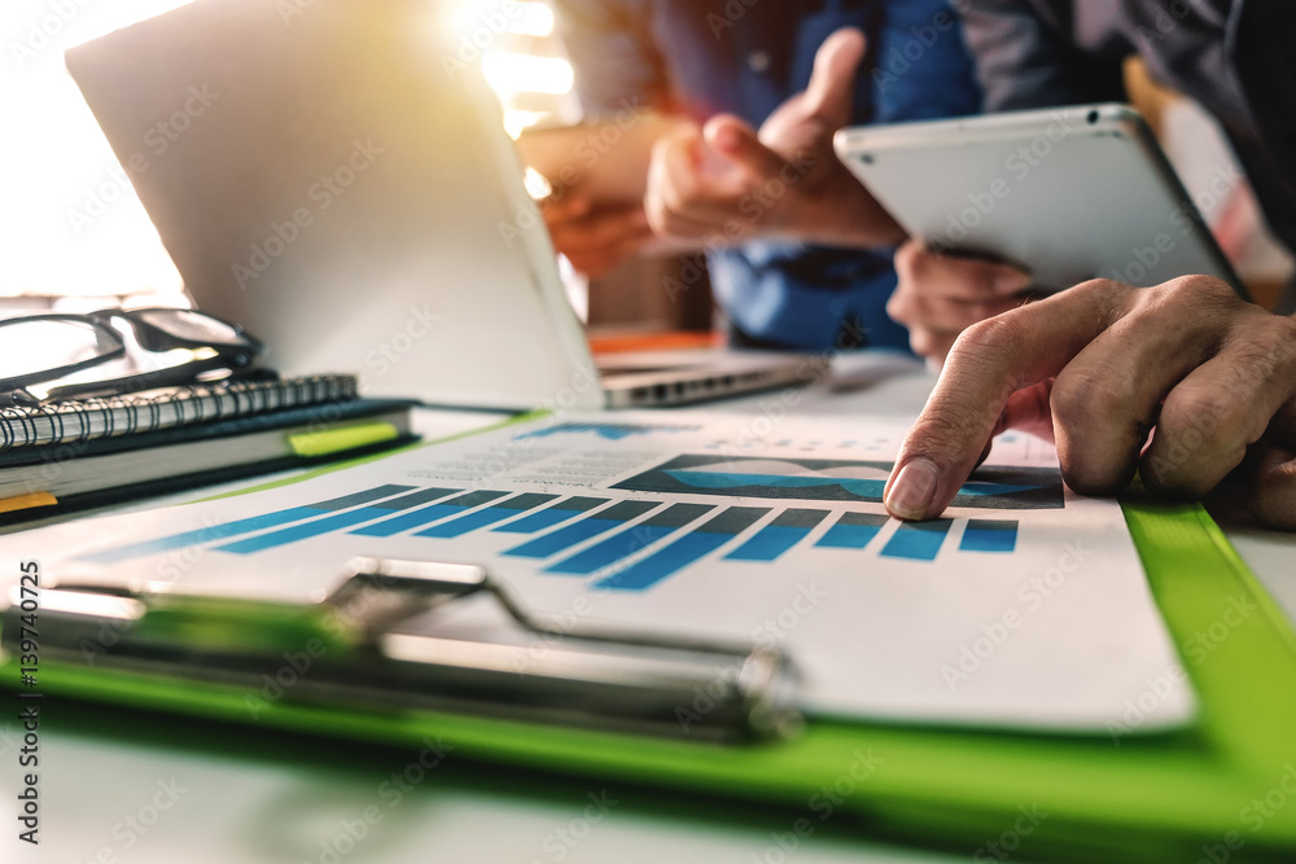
Camera-to-white tablet at pixel (1041, 193) range? Report lengths in m. Format: JSON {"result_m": 0.478}
How far does point (267, 450) lie from the point of view of this shot? Report lengths in m. Format: JSON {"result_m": 0.401}
What's the range from the camera to point (78, 481)? Report lengths in m. Format: JSON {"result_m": 0.348}
